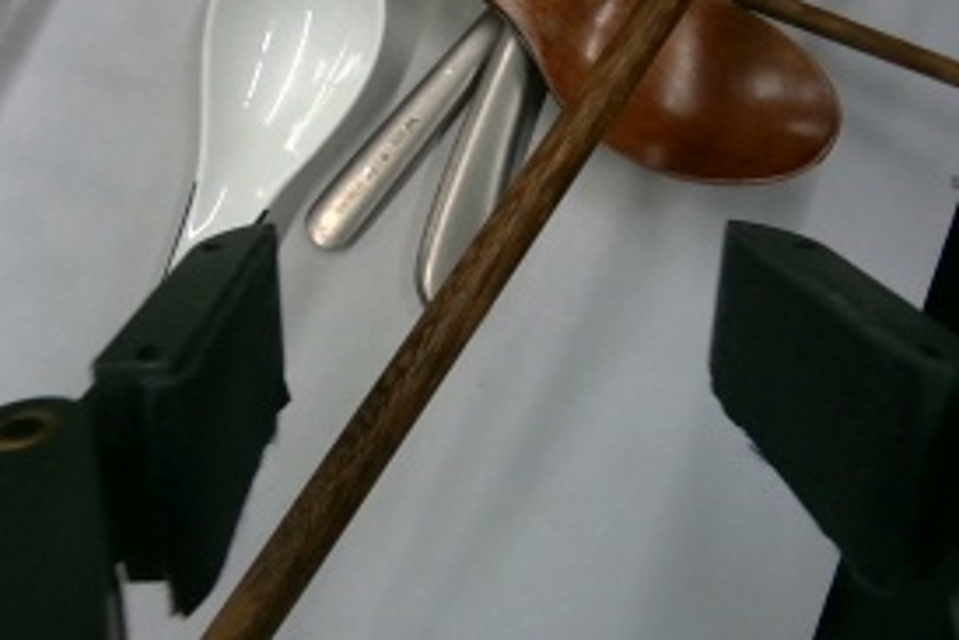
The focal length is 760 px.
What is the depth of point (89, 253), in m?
0.187
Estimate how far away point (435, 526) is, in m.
0.174
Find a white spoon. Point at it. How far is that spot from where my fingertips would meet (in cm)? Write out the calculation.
Where the fingertips would meet: at (501, 272), depth ≈ 11.4 cm
White spoon: at (295, 19), depth ≈ 18.0 cm
Ahead = object depth - fingertip depth = 18.0 - 11.4 = 6.6 cm
Right of the fingertips ≈ -4.3 cm
Down from the fingertips ≈ -5.5 cm
Distance = √(ahead² + right² + down²) = √(6.6² + (-4.3)² + (-5.5)²) = 9.6 cm
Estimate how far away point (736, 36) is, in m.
0.160
